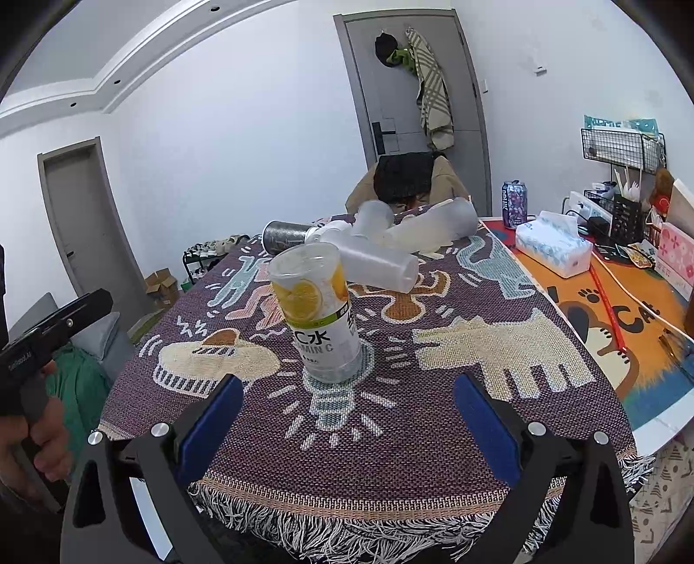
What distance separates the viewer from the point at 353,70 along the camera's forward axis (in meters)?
1.33

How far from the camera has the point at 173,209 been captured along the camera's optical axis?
1.99m

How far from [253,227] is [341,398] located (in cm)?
205.1

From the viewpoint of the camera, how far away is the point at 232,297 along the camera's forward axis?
491 millimetres

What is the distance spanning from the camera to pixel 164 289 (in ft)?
7.48

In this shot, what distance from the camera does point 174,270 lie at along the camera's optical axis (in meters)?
2.35

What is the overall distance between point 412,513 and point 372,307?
270 millimetres

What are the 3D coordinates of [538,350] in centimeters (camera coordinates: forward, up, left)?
(23.1, -5.7, -20.8)

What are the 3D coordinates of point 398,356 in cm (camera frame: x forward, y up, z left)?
(28.0, -6.4, -5.6)

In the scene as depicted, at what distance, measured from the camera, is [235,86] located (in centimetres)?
141.7

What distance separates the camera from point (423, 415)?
21.3 cm

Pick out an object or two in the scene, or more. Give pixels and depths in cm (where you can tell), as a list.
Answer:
- patterned tablecloth (434, 408): 21.6 cm
- drink can (514, 204): 49.8 cm
- dark cup (284, 237): 58.1 cm
- tissue box (553, 247): 33.7 cm
- orange mat (567, 287): 31.6 cm
- wire rack (625, 148)

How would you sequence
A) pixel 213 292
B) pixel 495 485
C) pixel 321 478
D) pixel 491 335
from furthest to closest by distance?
pixel 213 292 > pixel 491 335 > pixel 321 478 > pixel 495 485

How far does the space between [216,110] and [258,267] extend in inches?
72.78

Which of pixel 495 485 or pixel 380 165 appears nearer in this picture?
pixel 495 485

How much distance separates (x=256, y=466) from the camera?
193 millimetres
